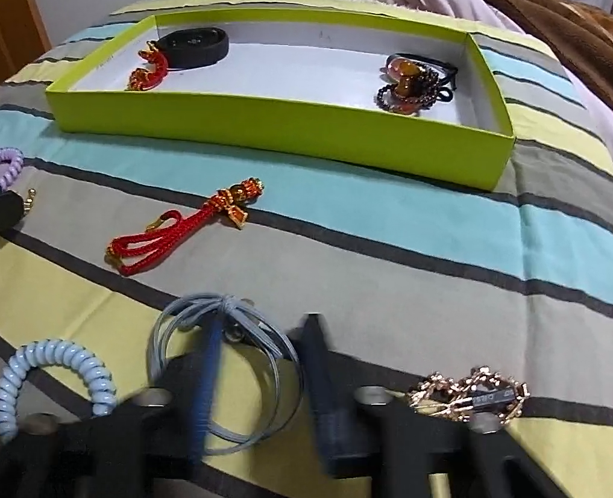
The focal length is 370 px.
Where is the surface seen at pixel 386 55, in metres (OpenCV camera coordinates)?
(0.068, -0.151, 0.262)

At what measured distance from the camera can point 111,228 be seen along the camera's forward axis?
0.514 ft

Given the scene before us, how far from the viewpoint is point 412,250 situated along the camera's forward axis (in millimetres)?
151

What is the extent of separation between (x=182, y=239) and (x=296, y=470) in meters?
0.103

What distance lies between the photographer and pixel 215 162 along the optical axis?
0.599 feet

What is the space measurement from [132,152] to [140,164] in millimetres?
14

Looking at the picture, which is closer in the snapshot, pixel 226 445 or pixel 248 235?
pixel 226 445

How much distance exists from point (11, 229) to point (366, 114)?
0.194 meters

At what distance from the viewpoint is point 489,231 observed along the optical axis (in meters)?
0.156

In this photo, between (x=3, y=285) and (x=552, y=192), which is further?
(x=552, y=192)

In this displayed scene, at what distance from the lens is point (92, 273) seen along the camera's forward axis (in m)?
0.141

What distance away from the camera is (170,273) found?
142 millimetres

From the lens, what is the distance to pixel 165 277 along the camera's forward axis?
141 mm

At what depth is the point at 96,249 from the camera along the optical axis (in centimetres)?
14.9

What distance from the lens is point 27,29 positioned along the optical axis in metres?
0.665

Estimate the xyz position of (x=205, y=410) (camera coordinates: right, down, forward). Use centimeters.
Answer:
(-2.3, 3.9, 8.0)

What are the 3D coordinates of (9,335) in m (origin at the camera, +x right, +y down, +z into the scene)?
(-0.126, 0.040, 0.119)

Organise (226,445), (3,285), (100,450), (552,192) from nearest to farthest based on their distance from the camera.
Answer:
1. (100,450)
2. (226,445)
3. (3,285)
4. (552,192)

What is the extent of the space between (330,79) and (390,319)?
0.173 meters

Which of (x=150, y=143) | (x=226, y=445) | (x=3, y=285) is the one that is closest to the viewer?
(x=226, y=445)

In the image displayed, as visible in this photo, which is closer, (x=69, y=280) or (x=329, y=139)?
(x=69, y=280)

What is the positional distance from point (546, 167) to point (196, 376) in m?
0.207

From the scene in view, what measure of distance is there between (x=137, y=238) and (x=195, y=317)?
0.046 m
